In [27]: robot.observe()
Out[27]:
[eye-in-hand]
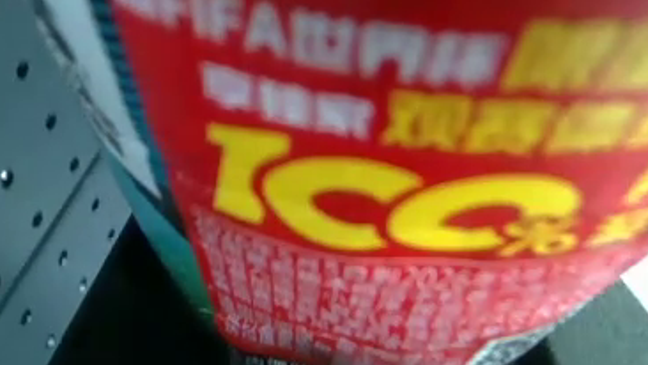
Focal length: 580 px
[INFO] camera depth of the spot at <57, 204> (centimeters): 20
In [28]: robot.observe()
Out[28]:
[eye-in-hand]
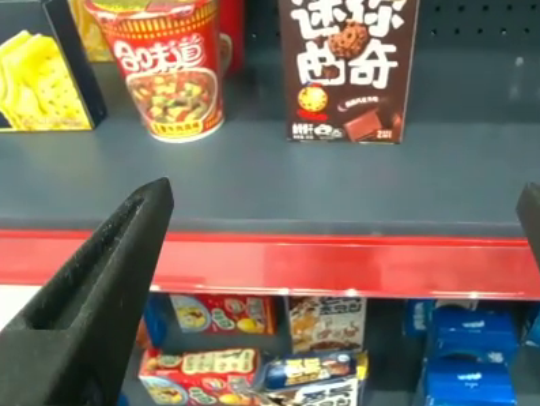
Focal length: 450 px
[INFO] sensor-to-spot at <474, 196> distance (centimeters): 29
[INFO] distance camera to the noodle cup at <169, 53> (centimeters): 32
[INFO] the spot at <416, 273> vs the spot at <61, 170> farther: spot at <61, 170>
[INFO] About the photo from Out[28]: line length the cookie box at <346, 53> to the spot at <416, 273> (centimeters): 16
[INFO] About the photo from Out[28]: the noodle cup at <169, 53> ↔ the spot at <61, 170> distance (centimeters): 12
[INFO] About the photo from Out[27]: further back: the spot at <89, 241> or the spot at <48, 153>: spot at <89, 241>
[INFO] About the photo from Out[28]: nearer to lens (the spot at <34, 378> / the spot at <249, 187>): spot at <34, 378>
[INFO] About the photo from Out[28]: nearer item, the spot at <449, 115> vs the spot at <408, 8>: spot at <408, 8>
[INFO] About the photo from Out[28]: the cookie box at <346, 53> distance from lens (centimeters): 31
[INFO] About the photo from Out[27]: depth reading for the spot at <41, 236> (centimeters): 19
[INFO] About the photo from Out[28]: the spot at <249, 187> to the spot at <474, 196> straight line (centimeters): 15
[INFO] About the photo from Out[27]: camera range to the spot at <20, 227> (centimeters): 18
